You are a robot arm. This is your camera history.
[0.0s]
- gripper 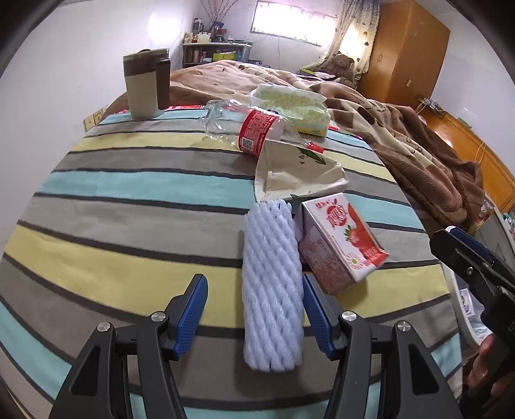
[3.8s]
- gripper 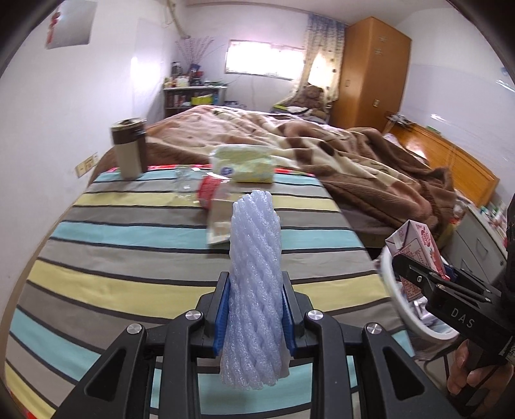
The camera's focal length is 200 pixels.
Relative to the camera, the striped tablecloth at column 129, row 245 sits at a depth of 246mm.
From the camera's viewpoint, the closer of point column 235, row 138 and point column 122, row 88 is point column 235, row 138.
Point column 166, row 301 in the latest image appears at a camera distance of 196mm.
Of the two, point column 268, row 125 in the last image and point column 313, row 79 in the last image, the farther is point column 313, row 79 in the last image.
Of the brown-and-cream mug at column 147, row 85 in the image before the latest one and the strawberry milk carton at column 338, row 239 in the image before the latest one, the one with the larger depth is the brown-and-cream mug.
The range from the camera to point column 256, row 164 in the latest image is 401mm.
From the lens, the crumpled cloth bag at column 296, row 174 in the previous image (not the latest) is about 195mm away.
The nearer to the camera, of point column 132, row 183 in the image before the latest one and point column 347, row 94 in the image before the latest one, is point column 132, row 183 in the image before the latest one.
